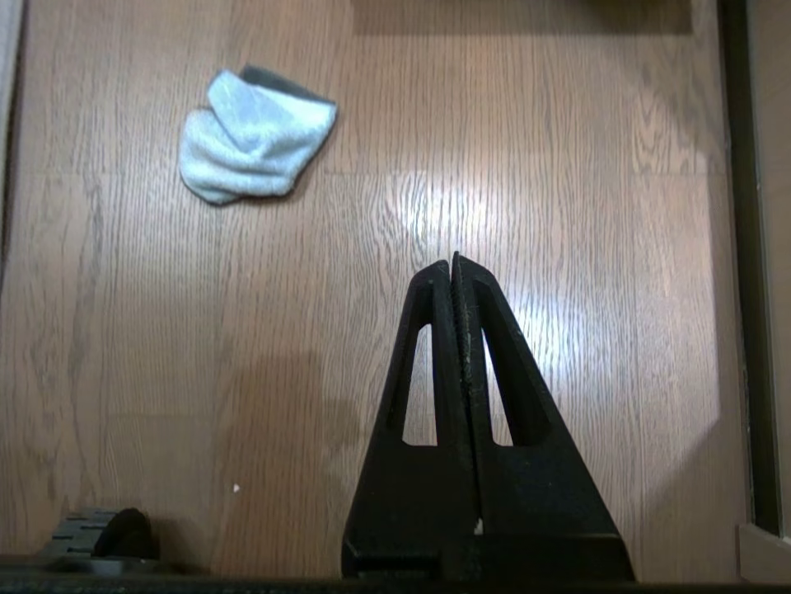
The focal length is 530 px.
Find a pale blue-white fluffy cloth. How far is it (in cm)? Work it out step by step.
Position in the image: (251, 141)
Opposite edges: (218, 203), (282, 78)
Apparent size = sqrt((282 - 218)**2 + (203 - 78)**2) = 140 px
True size ~ 17.7 cm
Distance = focal length * true size / apparent size = 530 * 17.7 / 140 = 67.0 cm
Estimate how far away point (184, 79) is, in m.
0.676
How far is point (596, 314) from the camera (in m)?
0.638
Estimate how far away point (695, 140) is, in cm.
67.1
